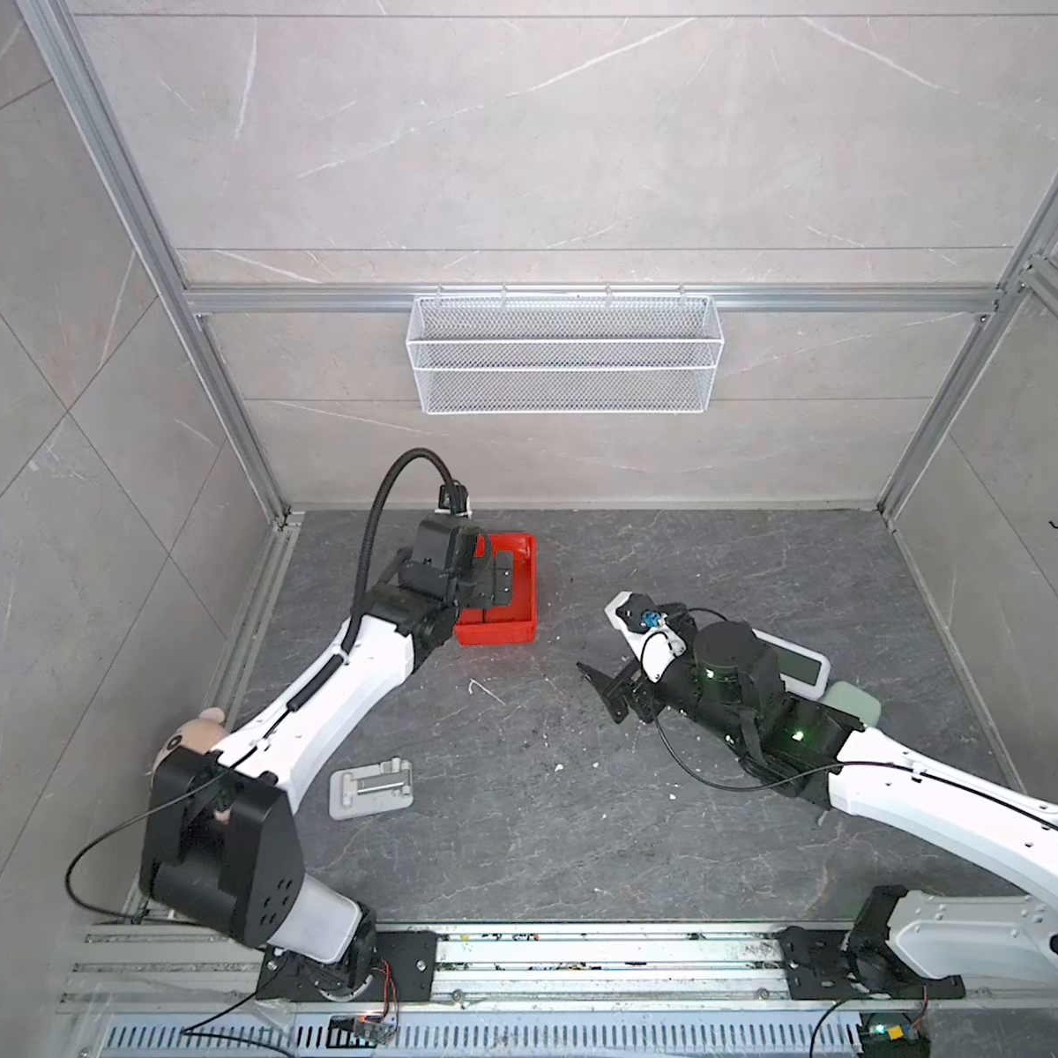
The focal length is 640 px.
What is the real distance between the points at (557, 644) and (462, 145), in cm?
70.4
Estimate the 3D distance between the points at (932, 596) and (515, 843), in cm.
86.2
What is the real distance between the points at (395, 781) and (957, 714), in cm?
83.1
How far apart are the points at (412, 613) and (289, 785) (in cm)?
18.6
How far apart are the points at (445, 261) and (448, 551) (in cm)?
49.8
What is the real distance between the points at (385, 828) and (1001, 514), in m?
1.021
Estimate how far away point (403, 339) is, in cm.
86.7
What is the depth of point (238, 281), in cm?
93.0
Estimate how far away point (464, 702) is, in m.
0.977
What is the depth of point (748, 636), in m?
0.574
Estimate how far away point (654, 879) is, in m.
0.816
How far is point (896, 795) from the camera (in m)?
0.507
